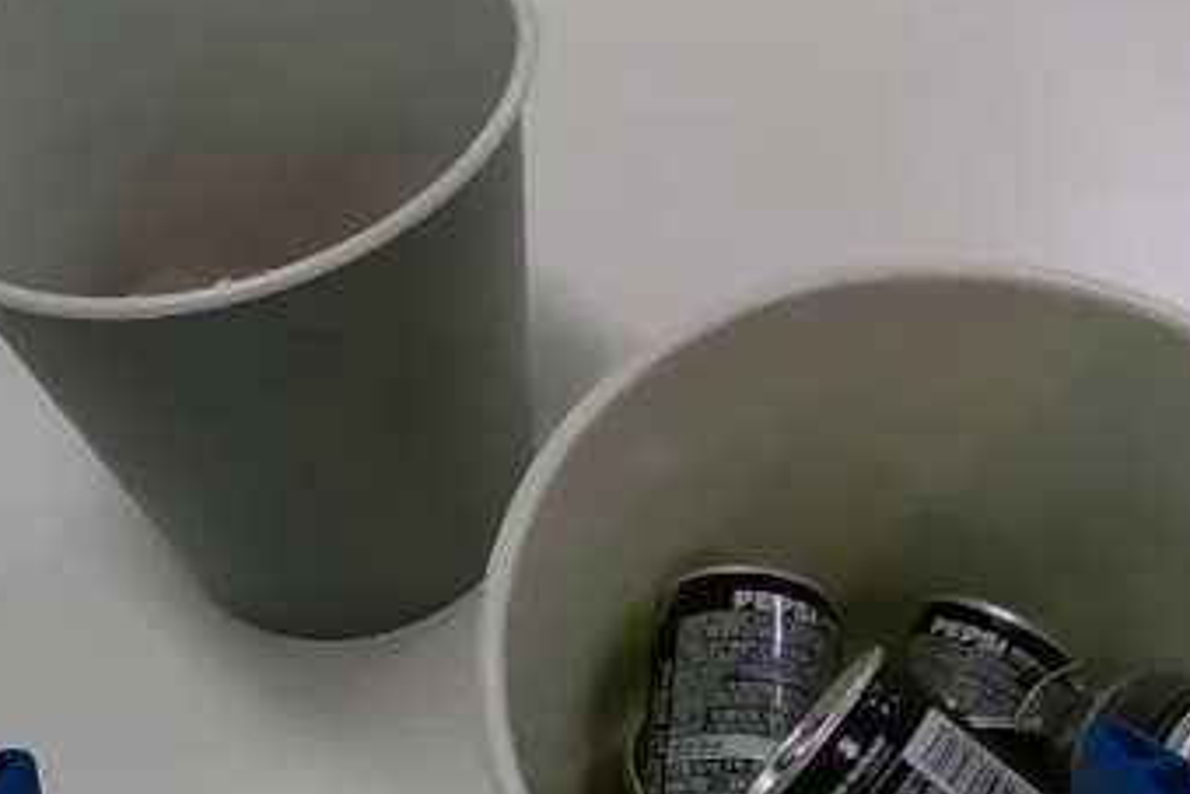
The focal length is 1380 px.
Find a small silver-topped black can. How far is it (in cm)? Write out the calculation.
Position in the image: (967, 652)
Edge pixels: (920, 608), (1027, 694)
Size in the image = √((1027 − 920)² + (694 − 608)²) = 137 px
True size ≈ 4.1 cm
Distance from the camera = focal length × true size ÷ size in the image = 1380 × 4.1 ÷ 137 = 41.3 cm
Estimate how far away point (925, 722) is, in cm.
29.0
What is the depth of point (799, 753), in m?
0.288
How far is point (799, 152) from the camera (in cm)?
70.9
